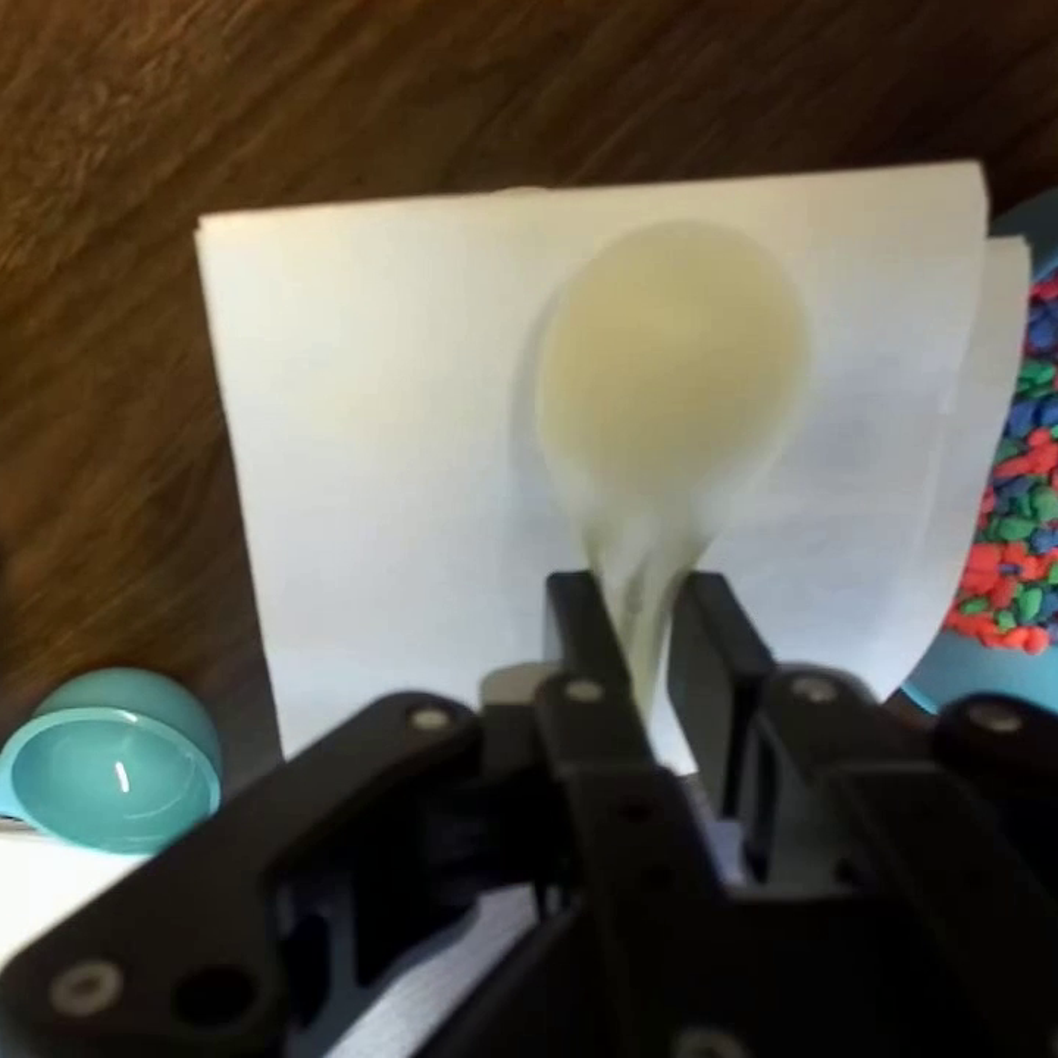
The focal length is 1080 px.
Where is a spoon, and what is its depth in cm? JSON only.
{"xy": [673, 343], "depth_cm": 16.2}
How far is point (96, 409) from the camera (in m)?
0.285
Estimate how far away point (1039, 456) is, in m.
0.298
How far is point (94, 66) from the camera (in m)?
0.240
